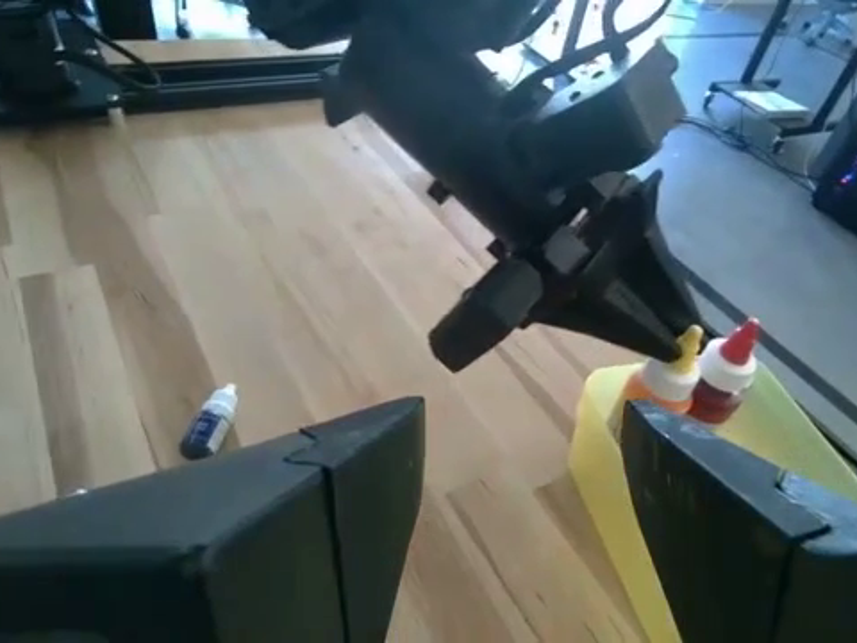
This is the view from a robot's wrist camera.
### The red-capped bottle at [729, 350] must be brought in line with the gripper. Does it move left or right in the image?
Left

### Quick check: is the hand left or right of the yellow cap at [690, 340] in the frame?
Left

